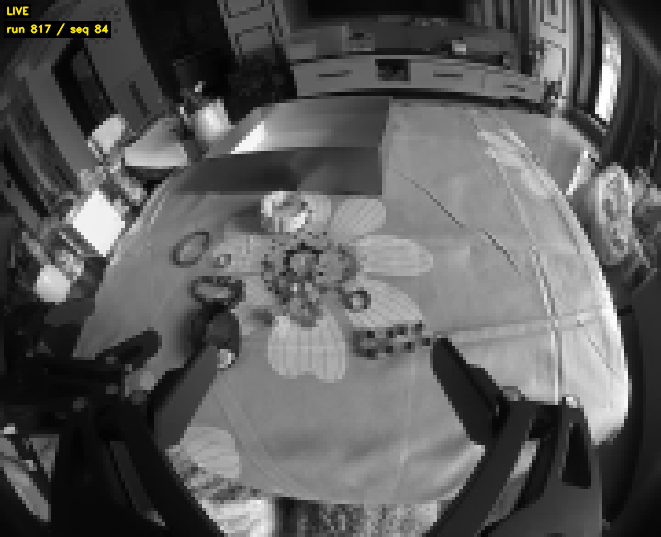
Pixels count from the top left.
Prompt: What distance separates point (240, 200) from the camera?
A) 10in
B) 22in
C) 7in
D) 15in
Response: D

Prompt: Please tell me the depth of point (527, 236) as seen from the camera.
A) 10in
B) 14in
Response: A

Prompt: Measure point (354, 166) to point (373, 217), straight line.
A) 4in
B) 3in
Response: B

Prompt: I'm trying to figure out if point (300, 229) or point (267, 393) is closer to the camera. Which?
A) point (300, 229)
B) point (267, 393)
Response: B

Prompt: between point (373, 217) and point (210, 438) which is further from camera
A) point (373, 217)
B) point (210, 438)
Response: A

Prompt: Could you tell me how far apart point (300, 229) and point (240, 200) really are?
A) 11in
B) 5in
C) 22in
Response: B

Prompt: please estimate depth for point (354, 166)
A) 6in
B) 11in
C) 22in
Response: B

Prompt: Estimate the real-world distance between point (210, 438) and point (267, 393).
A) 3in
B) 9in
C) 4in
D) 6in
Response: A

